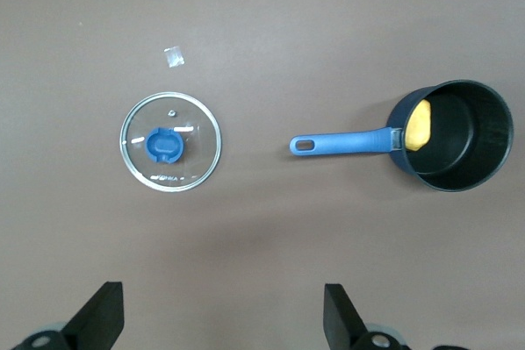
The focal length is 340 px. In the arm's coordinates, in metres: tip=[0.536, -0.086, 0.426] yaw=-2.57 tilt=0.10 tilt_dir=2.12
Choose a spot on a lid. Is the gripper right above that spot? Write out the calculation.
Lid: at (170, 133)
Where the gripper would land: (241, 151)
Offset right in the image ~ -0.112 m
Offset up in the image ~ 0.036 m
Image right, in the arm's axes = (cos(yaw), sin(yaw)) = (cos(-2.57), sin(-2.57)) = (-0.841, -0.541)
Image up, in the arm's axes = (-sin(yaw), cos(yaw)) = (0.541, -0.841)
Move = offset right * image right + offset up * image up = -0.112 * (-0.841, -0.541) + 0.036 * (0.541, -0.841) = (0.114, 0.030) m
New position = tip + move = (0.536, -0.086) + (0.114, 0.030) = (0.650, -0.056) m
Distance to move = sqrt(0.114**2 + 0.030**2) = 0.118 m
Lined up (within 0.02 m)? 0.118 >= 0.02, so no
